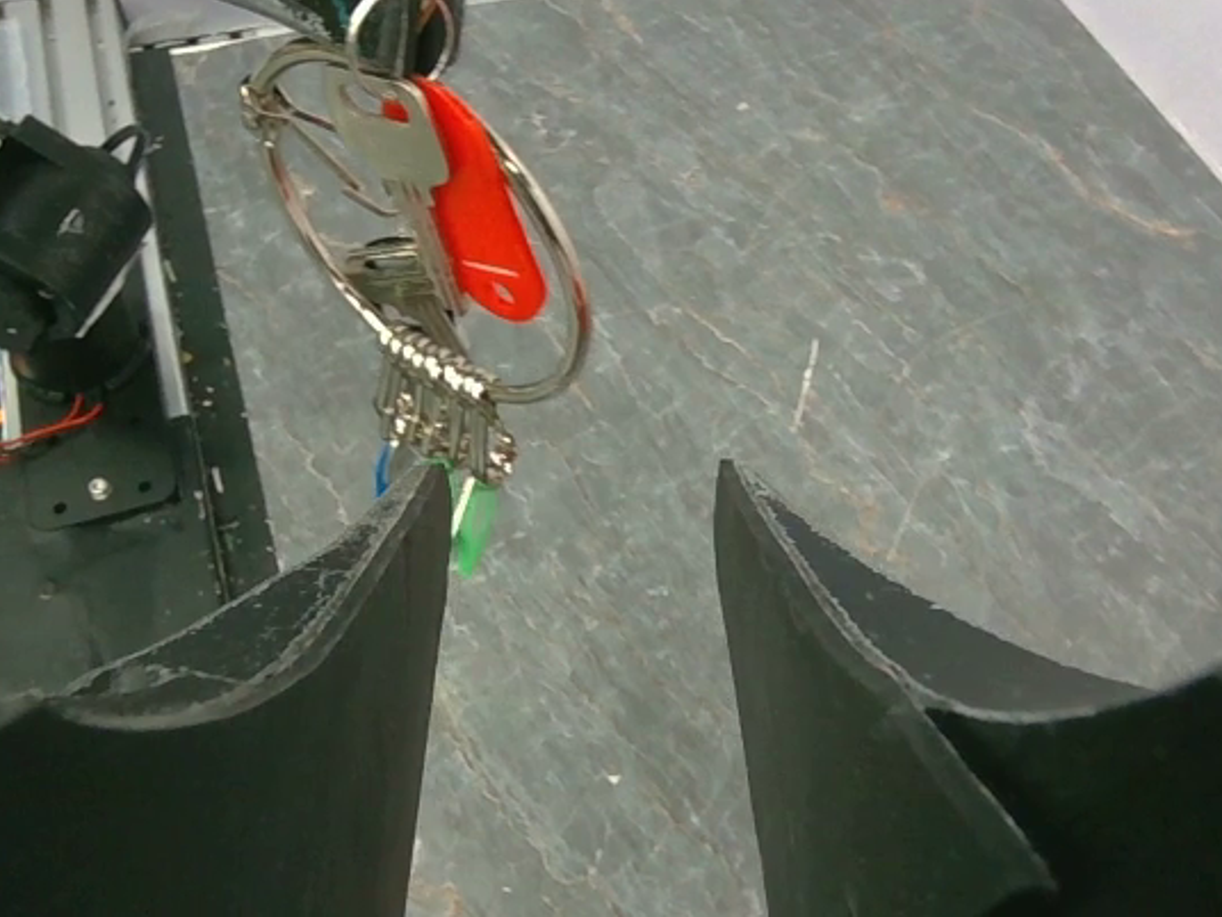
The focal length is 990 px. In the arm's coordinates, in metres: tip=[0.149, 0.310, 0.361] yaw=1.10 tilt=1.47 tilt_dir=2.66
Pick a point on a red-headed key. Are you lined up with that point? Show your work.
Red-headed key: at (484, 211)
Where the gripper would land if lowered straight down: (500, 842)
Error right in the picture ≈ -0.017 m
Error up in the picture ≈ 0.042 m
Picture right, in the arm's axes = (cos(yaw), sin(yaw)) = (cos(1.10), sin(1.10)) = (0.454, 0.891)
Picture up, in the arm's axes = (-sin(yaw), cos(yaw)) = (-0.891, 0.454)
Move = error right × picture right + error up × picture up = -0.017 × (0.454, 0.891) + 0.042 × (-0.891, 0.454) = (-0.045, 0.004) m
Target = tip + move = (0.149, 0.310) + (-0.045, 0.004) = (0.104, 0.314) m
Length of the move = √((-0.045)² + 0.004²) = 0.045 m
Lined up (within 0.02 m)? 0.045 ≥ 0.02, so no
